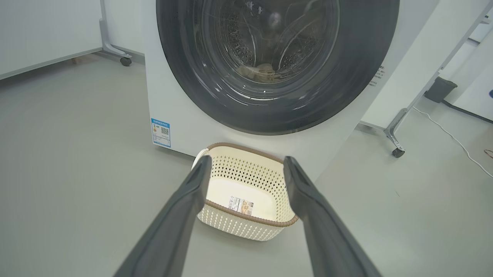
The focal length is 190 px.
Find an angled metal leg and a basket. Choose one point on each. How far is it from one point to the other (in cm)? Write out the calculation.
Angled metal leg: pixel (389, 131), depth ≈ 116.8 cm
Basket: pixel (243, 192), depth ≈ 62.5 cm
Offset across the image ≈ 94.5 cm
Depth offset = 116.8 - 62.5 = 54.3 cm
Distance = √(offset across the image² + depth offset²) = √(94.5² + 54.3²) = 109.0 cm
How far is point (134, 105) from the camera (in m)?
0.876
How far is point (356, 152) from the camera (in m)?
1.010
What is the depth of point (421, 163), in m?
1.096
